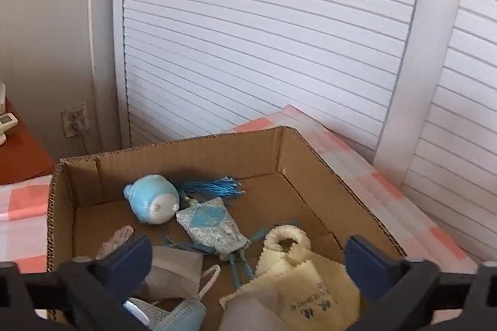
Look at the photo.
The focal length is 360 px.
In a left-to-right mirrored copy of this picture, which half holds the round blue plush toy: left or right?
right

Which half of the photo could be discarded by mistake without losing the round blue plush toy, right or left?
right

